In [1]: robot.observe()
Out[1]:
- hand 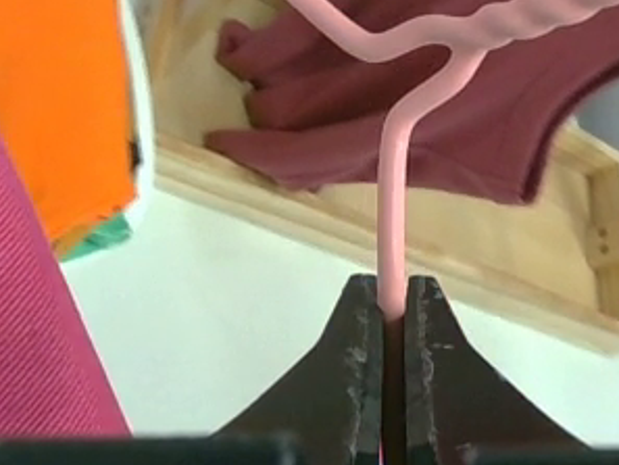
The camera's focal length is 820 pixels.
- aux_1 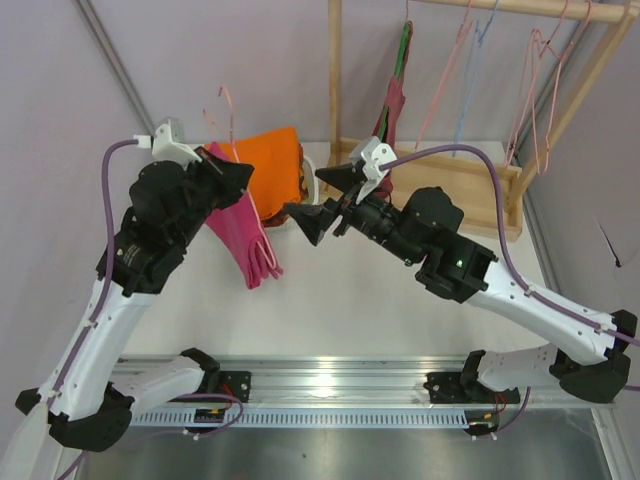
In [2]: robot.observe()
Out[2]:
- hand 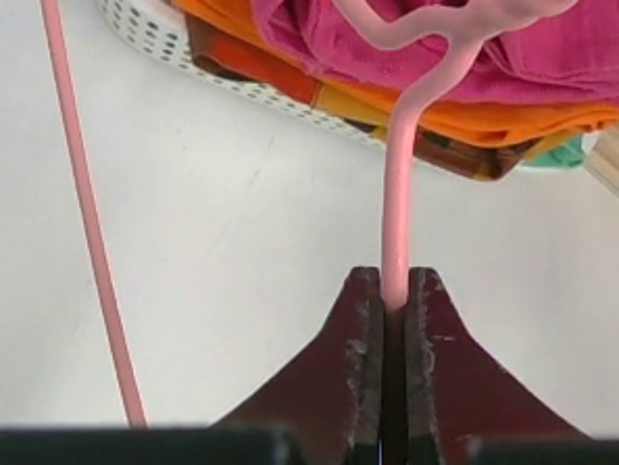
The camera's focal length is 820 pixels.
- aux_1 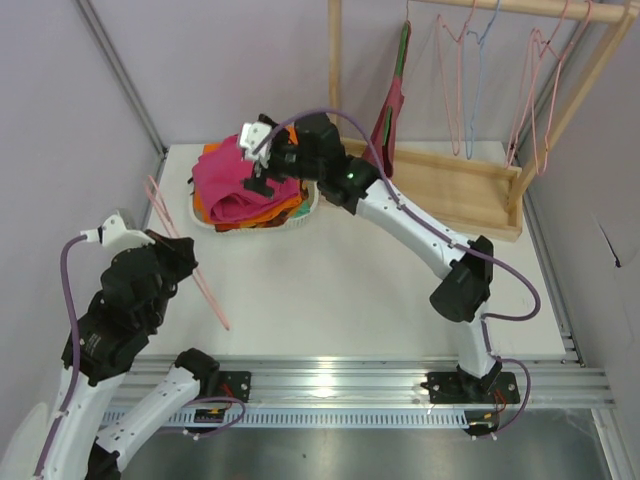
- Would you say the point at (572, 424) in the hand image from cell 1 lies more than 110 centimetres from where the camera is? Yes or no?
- no
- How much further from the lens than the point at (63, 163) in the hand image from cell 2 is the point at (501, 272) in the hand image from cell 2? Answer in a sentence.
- Seen from the camera, the point at (501, 272) in the hand image from cell 2 lies further off than the point at (63, 163) in the hand image from cell 2 by about 10.2 centimetres.
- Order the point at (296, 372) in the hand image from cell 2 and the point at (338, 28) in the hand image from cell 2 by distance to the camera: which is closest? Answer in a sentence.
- Depth-wise, of the point at (296, 372) in the hand image from cell 2 and the point at (338, 28) in the hand image from cell 2, the nearer is the point at (296, 372) in the hand image from cell 2.
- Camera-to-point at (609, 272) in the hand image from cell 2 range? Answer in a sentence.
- The camera sees the point at (609, 272) in the hand image from cell 2 at a depth of 60.1 centimetres.
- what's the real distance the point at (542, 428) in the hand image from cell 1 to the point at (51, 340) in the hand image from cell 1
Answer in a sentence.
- The point at (542, 428) in the hand image from cell 1 and the point at (51, 340) in the hand image from cell 1 are 10.8 centimetres apart.
